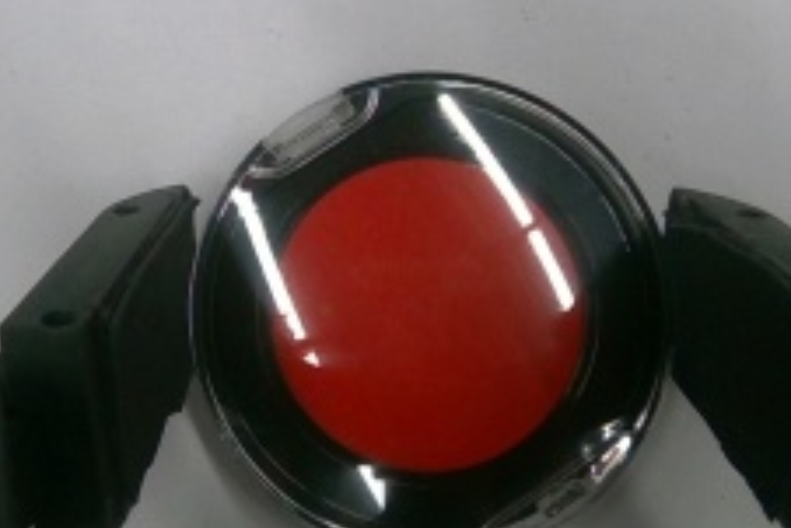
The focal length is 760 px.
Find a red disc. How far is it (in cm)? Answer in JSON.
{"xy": [432, 333], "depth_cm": 9.7}
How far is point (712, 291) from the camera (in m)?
0.082
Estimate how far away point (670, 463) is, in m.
0.103
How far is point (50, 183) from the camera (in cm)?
10.7
